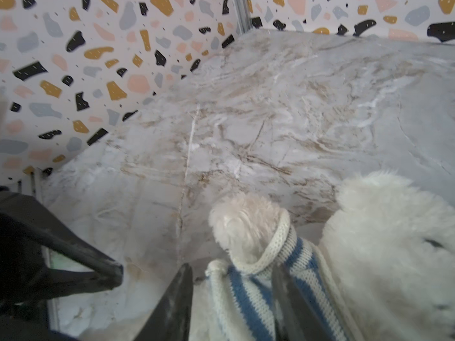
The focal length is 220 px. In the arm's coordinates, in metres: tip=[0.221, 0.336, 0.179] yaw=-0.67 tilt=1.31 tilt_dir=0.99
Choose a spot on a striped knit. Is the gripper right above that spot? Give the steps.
Striped knit: at (240, 282)
Going straight down, the gripper lands at: (282, 340)
Error right in the image ≈ -0.012 m
Error up in the image ≈ 0.016 m
Image right, in the arm's axes = (cos(yaw), sin(yaw)) = (cos(-0.67), sin(-0.67)) = (0.784, -0.621)
Image up, in the arm's axes = (-sin(yaw), cos(yaw)) = (0.621, 0.784)
Move = error right × image right + error up × image up = -0.012 × (0.784, -0.621) + 0.016 × (0.621, 0.784) = (0.001, 0.020) m
Goal = tip + move = (0.221, 0.336) + (0.001, 0.020) = (0.222, 0.356) m
Length of the move = √(0.001² + 0.020²) = 0.02002 m
Lined up (within 0.02 m)? 0.02002 ≥ 0.02, so no
